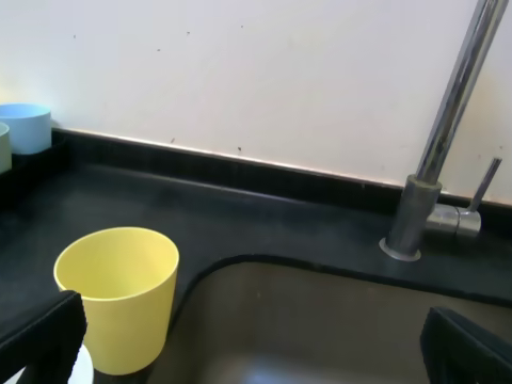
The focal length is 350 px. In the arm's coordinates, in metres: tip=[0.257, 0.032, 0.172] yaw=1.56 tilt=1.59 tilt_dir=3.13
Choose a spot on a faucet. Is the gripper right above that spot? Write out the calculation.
Faucet: pixel (424, 214)
Going straight down, the gripper lands: below the image
Gap right in the image ≈ 0.189 m
Gap up in the image ≈ 0.256 m
Image right, in the arm's axes = (cos(yaw), sin(yaw)) = (cos(1.56), sin(1.56)) = (0.011, 1.000)
Image up, in the arm's axes = (-sin(yaw), cos(yaw)) = (-1.000, 0.011)
Move = gap right × image right + gap up × image up = 0.189 × (0.011, 1.000) + 0.256 × (-1.000, 0.011) = (-0.254, 0.192) m
Target = tip + move = (0.257, 0.032) + (-0.254, 0.192) = (0.003, 0.224) m
Distance to move = √((-0.254)² + 0.192²) = 0.318 m
Lined up (within 0.02 m)? 0.318 ≥ 0.02, so no
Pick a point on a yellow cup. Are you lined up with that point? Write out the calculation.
Yellow cup: pixel (118, 265)
Going straight down, the gripper lands: below the image
Gap right in the image ≈ -0.097 m
Gap up in the image ≈ 0.139 m
Image right, in the arm's axes = (cos(yaw), sin(yaw)) = (cos(1.56), sin(1.56)) = (0.011, 1.000)
Image up, in the arm's axes = (-sin(yaw), cos(yaw)) = (-1.000, 0.011)
Move = gap right × image right + gap up × image up = -0.097 × (0.011, 1.000) + 0.139 × (-1.000, 0.011) = (-0.140, -0.095) m
Target = tip + move = (0.257, 0.032) + (-0.140, -0.095) = (0.117, -0.063) m
Distance to move = √((-0.140)² + (-0.095)²) = 0.169 m
Lined up (within 0.02 m)? 0.169 ≥ 0.02, so no
